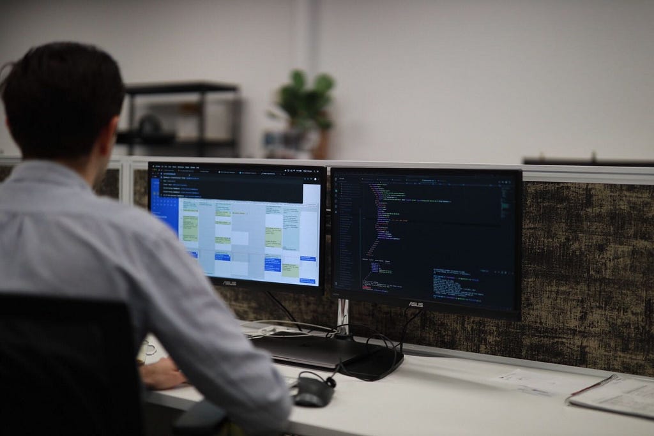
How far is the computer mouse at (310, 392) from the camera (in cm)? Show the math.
Endpoints: (292, 395), (333, 395)
Actual size ≈ 7.5 cm
Apparent size = 333 - 292 = 41 px
Focal length ≈ 630 px
Distance = focal length * actual size / apparent size = 630 * 7.5 / 41 = 115.2 cm
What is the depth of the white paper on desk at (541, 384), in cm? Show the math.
Endpoints: (498, 376), (582, 388)
Actual size ≈ 17.2 cm
Apparent size = sqrt((582 - 498)^2 + (388 - 376)^2) = 85 px
Distance = focal length * actual size / apparent size = 630 * 17.2 / 85 = 127.5 cm
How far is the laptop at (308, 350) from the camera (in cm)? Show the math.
Endpoints: (252, 338), (371, 350)
Actual size ≈ 26.9 cm
Apparent size = sqrt((371 - 252)^2 + (350 - 338)^2) = 120 px
Distance = focal length * actual size / apparent size = 630 * 26.9 / 120 = 141.2 cm
